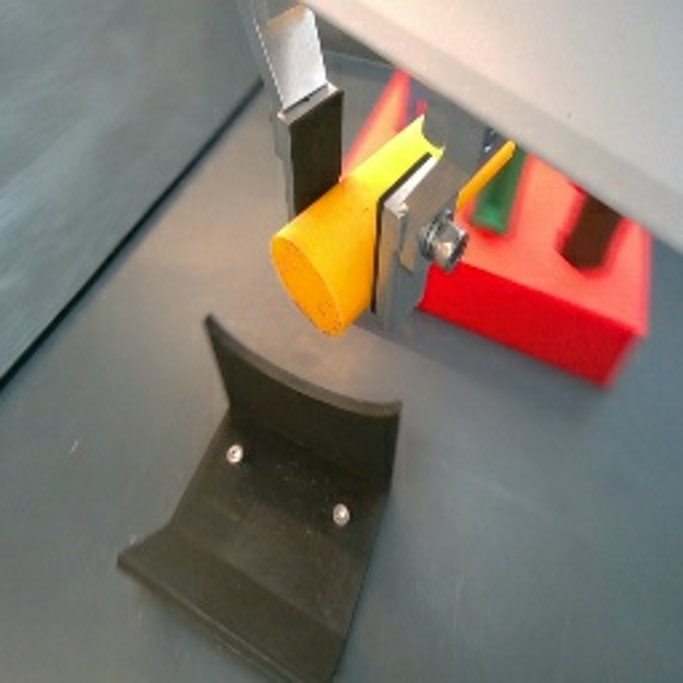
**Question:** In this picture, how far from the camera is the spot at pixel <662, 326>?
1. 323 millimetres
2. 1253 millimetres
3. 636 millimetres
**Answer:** 1. 323 millimetres

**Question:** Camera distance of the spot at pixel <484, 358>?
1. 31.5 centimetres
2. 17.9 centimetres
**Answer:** 1. 31.5 centimetres

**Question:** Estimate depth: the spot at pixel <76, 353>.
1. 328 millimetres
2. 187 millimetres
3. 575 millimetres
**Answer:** 1. 328 millimetres

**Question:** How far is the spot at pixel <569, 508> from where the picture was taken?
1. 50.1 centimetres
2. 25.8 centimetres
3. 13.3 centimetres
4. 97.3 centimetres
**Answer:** 2. 25.8 centimetres

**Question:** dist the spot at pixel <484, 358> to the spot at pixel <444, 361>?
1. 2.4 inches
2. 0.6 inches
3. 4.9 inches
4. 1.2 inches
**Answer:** 4. 1.2 inches

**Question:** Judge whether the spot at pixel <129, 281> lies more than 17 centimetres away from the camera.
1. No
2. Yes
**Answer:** 2. Yes

